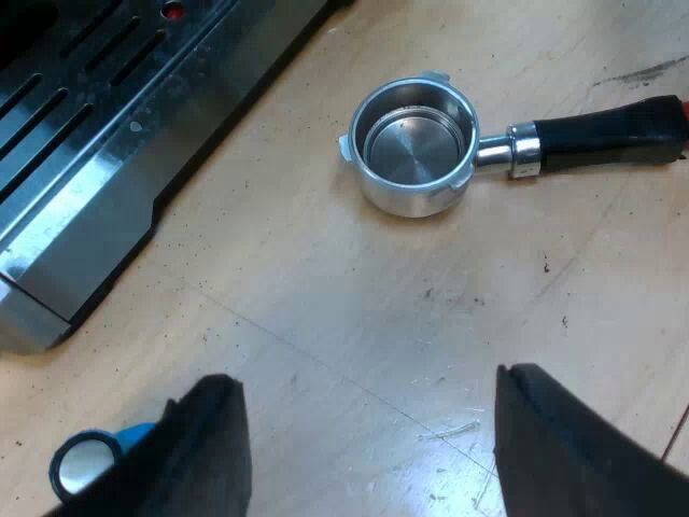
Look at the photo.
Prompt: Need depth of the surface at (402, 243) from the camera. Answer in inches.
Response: 13 in

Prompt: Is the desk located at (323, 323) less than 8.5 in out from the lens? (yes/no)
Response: no

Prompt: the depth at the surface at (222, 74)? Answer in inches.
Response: 12 in

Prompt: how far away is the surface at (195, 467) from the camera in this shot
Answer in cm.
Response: 9 cm

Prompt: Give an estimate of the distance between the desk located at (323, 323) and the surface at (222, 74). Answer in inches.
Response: 5 in

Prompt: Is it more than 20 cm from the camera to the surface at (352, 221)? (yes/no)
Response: yes

